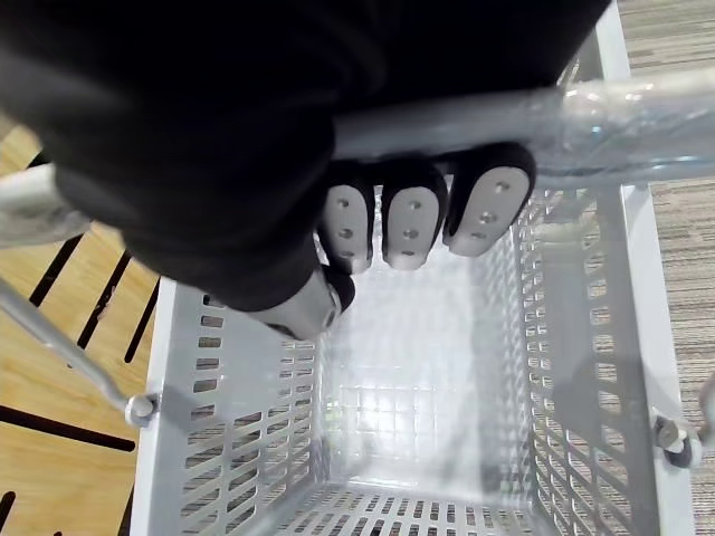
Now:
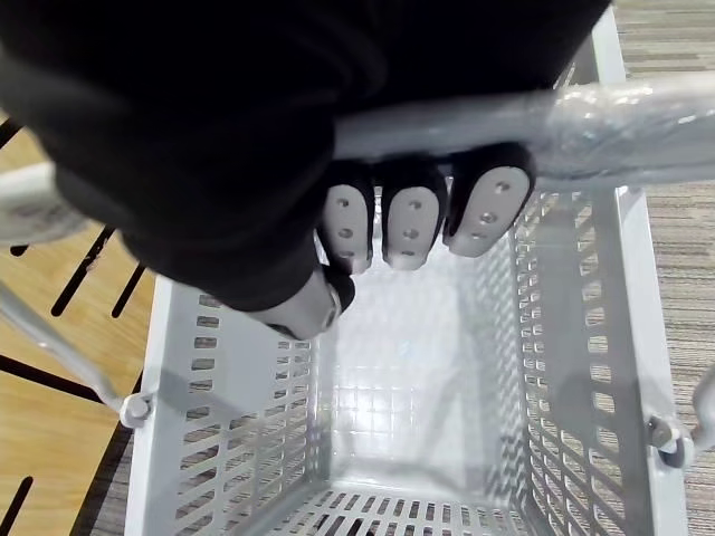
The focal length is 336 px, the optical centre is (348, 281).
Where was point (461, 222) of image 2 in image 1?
on the gripper
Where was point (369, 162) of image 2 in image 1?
on the gripper
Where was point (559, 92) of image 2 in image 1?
on the gripper
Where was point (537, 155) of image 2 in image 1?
on the gripper
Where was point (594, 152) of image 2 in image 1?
on the gripper
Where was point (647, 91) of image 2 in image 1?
on the gripper
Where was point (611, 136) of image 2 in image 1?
on the gripper
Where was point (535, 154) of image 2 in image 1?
on the gripper
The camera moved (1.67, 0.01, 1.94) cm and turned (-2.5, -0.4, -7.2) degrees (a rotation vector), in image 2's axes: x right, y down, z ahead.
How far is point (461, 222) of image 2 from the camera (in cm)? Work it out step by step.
Same point in image 1: it moves with the camera, so can't triangulate
Estimated depth ≈ 8.8 cm
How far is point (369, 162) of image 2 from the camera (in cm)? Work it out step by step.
Same point in image 1: it moves with the camera, so can't triangulate
Estimated depth ≈ 7.6 cm
